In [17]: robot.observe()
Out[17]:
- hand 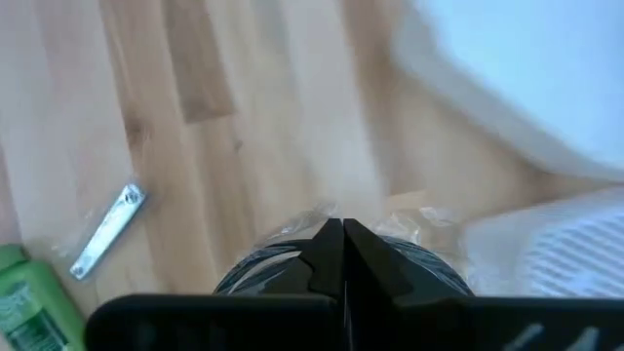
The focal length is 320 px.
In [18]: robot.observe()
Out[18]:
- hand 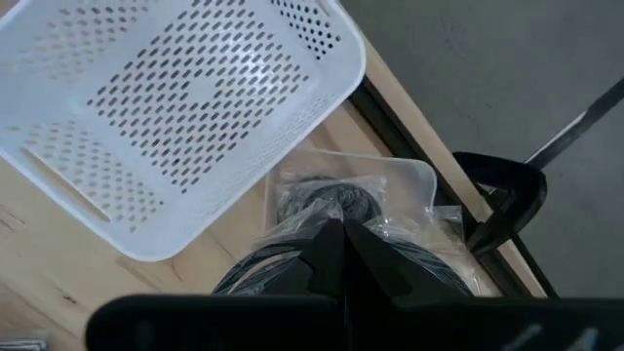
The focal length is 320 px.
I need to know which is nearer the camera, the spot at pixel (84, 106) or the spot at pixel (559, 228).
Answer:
The spot at pixel (84, 106).
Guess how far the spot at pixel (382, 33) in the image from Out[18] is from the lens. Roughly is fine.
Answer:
97 centimetres.
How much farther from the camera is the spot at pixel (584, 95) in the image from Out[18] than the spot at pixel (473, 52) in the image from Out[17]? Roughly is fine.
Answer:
89 centimetres.
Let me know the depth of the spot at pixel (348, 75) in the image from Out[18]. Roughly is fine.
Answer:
22 centimetres.
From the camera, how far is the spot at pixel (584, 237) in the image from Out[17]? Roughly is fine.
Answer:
25 centimetres.
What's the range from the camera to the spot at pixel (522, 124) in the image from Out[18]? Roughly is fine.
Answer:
111 centimetres.
